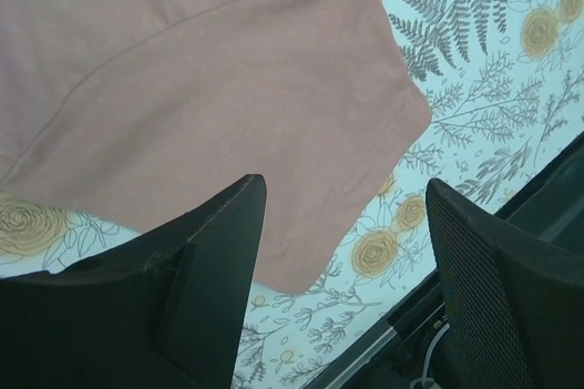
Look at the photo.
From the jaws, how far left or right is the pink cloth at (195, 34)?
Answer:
Close to 81 mm to the left.
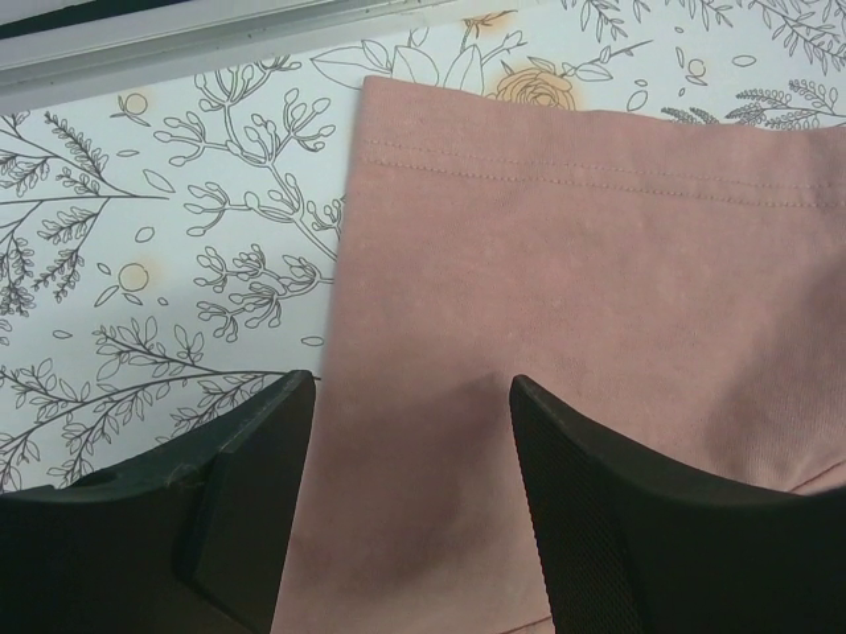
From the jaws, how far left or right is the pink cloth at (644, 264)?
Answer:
Close to 76 mm to the right.
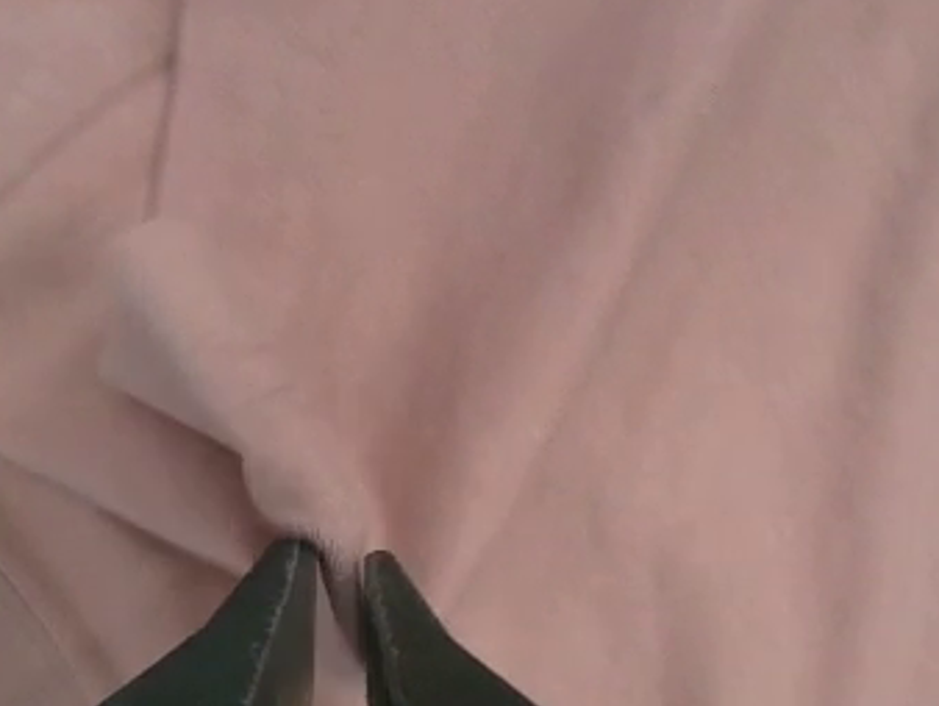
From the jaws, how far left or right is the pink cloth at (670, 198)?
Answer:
Close to 59 mm to the right.
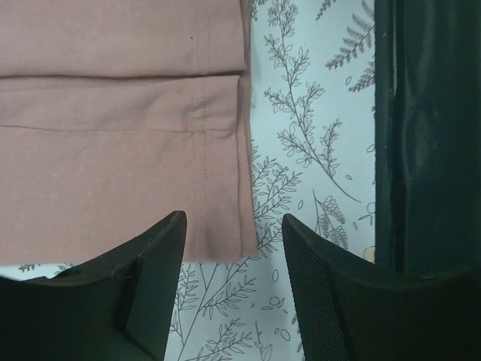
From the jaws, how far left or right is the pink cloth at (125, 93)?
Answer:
Close to 66 mm to the left.
